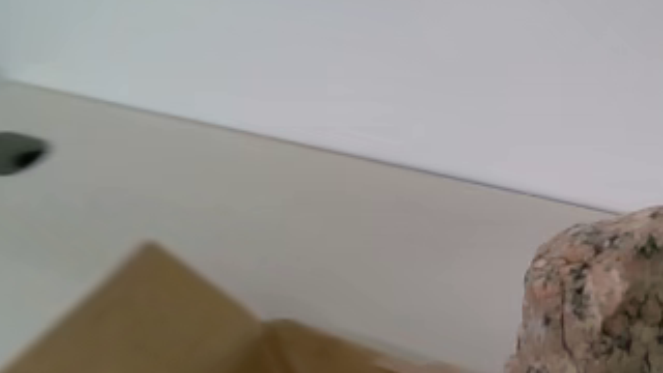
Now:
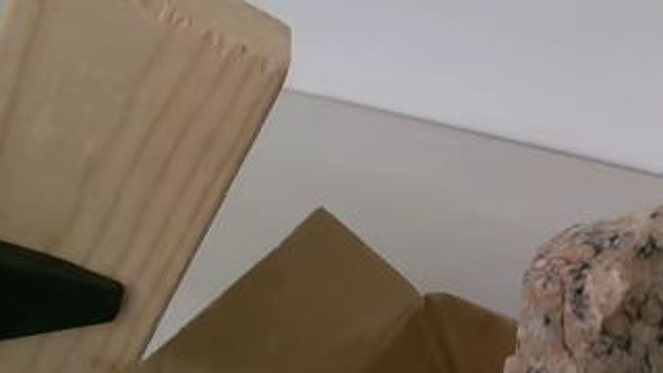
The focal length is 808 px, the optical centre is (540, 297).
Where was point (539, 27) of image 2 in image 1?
[380, 49]
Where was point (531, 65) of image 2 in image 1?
[375, 85]
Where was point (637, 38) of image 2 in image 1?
[474, 60]
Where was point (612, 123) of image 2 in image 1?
[457, 141]
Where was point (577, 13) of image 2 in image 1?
[415, 35]
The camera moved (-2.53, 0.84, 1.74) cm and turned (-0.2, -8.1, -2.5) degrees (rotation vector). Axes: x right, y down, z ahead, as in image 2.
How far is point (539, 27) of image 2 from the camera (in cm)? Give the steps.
Match in image 1: (380, 49)
Lens distortion: small
Corrected for the turn = (380, 49) rotated by (0.2, 8.1, 2.5) degrees = (507, 46)
Shift in x = 507 - 539 = -32 px
Pixels from centre = 507 - 540 = -33 px
Depth = (focal length · move right - pixels from centre · move ahead) / shift = (808 · (-2.53) - (-33) · 1.74) / (-32) = (-2044.24 - (-57.42)) / (-32) = -1986.82 / (-32) = 62.1 cm
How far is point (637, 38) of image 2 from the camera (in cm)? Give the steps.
Match in image 1: (474, 60)
Lens distortion: small
Corrected for the turn = (474, 60) rotated by (0.2, 8.1, 2.5) degrees = (599, 57)
Shift in x = 599 - 637 = -38 px
Pixels from centre = 599 - 540 = 59 px
Depth = (focal length · move right - pixels from centre · move ahead) / shift = (808 · (-2.53) - 59 · 1.74) / (-38) = (-2044.24 - 102.66) / (-38) = -2146.9 / (-38) = 56.5 cm
